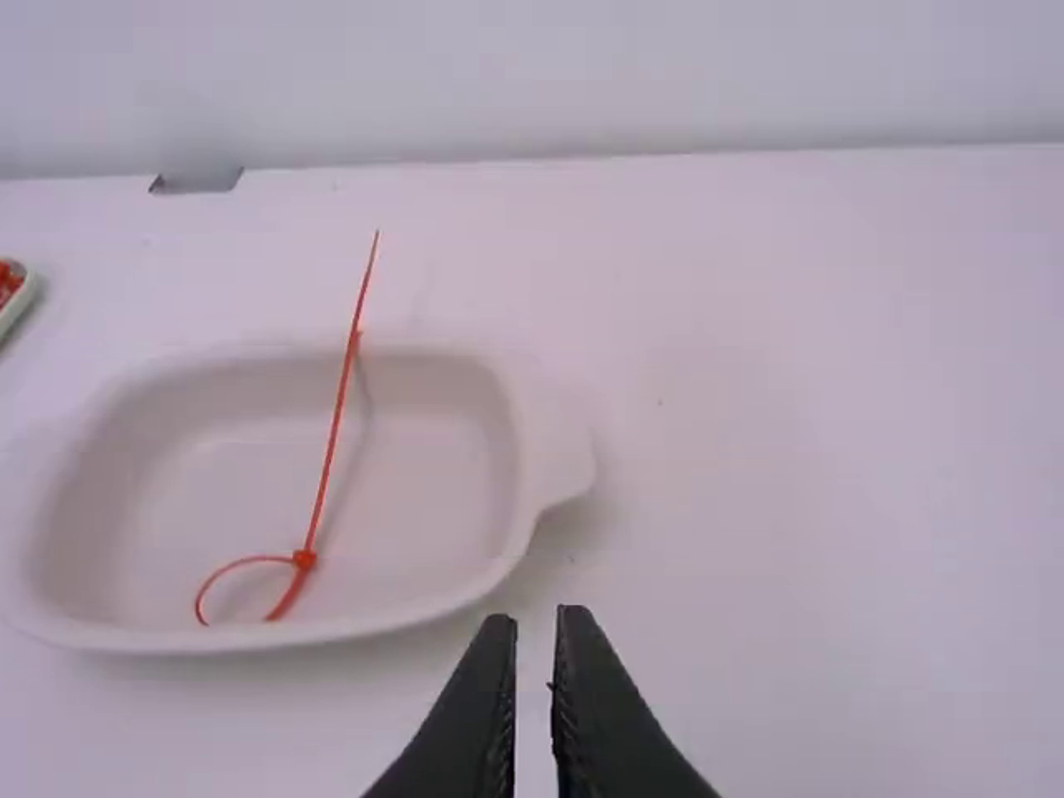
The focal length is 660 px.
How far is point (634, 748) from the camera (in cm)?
6.2
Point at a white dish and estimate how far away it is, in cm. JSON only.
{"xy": [187, 474], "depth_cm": 29.8}
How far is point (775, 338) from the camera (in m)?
0.357
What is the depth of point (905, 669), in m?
0.234
